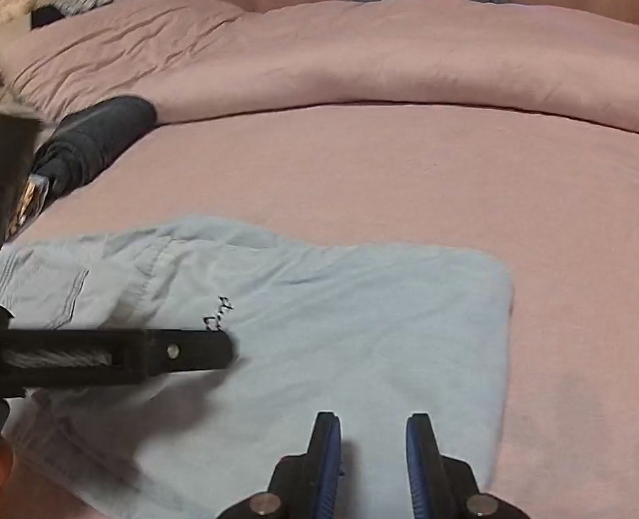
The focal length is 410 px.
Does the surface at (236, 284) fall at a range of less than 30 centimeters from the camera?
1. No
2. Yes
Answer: 2. Yes
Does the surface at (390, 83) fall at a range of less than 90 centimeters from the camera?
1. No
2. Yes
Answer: 2. Yes
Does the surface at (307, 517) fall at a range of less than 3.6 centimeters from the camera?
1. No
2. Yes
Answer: 1. No
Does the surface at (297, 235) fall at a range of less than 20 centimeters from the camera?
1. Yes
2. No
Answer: 2. No
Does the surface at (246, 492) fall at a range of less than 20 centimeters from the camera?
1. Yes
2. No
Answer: 1. Yes
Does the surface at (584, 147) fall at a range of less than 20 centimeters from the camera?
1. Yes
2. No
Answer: 2. No
